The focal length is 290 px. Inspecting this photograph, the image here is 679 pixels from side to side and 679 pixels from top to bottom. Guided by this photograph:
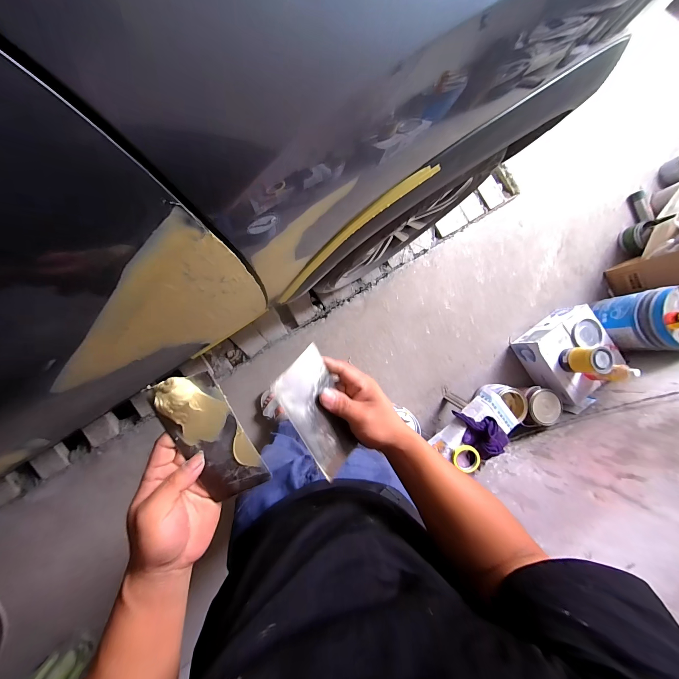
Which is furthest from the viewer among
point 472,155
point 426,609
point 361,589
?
point 472,155

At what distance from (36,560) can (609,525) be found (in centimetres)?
196.4

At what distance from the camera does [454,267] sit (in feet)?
4.524

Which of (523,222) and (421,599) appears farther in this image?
(523,222)

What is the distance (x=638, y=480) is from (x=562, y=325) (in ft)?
2.123

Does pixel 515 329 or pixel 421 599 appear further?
pixel 515 329

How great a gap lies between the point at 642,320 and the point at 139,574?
1794 mm

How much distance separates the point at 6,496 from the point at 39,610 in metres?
0.451

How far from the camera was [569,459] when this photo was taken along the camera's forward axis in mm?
1065

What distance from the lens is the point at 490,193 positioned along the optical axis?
4.686 ft

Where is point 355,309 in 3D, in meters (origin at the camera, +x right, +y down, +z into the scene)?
(0.073, -0.134, 1.292)

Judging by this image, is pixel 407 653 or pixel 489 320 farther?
pixel 489 320

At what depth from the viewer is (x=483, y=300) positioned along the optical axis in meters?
1.392

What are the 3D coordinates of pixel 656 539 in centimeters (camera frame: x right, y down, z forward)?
(79.1, 49.9, 71.2)

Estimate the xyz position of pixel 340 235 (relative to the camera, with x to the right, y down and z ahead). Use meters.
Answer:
(0.002, -0.171, 0.471)

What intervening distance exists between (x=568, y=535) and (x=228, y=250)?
1.173 metres

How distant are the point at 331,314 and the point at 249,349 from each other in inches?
15.53

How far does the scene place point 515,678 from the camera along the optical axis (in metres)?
0.177

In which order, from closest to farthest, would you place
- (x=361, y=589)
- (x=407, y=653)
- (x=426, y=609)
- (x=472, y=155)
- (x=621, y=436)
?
(x=407, y=653) < (x=426, y=609) < (x=361, y=589) < (x=472, y=155) < (x=621, y=436)

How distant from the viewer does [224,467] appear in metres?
0.290

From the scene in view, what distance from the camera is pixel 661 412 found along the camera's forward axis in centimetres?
105.2

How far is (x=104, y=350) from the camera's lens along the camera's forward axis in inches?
13.05

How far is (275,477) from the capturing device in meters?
0.579
